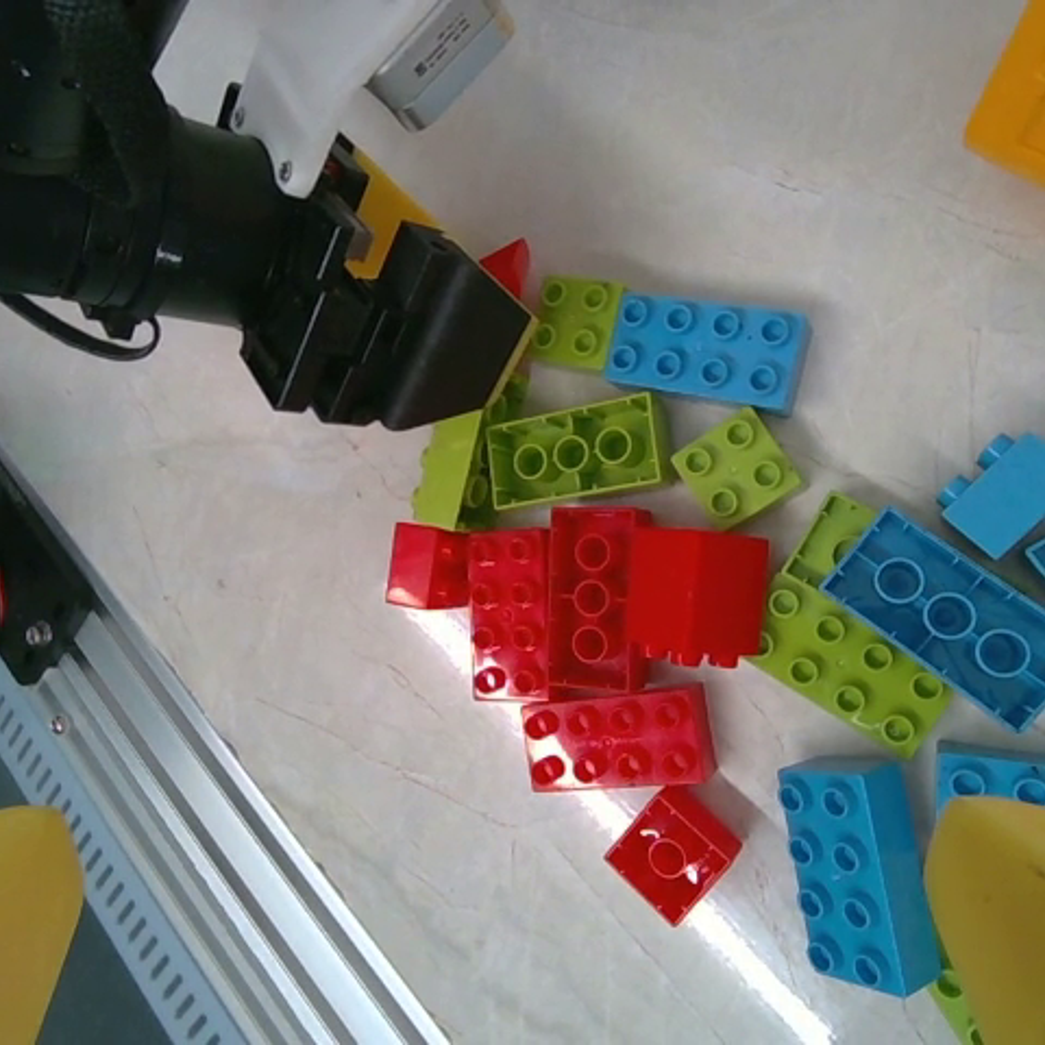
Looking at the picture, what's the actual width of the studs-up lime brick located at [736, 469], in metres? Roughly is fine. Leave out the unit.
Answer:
0.03
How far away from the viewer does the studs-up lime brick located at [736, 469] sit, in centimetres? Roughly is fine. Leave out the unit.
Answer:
28
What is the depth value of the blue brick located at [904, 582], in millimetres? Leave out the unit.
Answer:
246
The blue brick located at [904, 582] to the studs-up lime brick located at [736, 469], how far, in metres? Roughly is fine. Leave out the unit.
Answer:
0.06
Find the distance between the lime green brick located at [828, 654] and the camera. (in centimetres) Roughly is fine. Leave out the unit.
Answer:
28
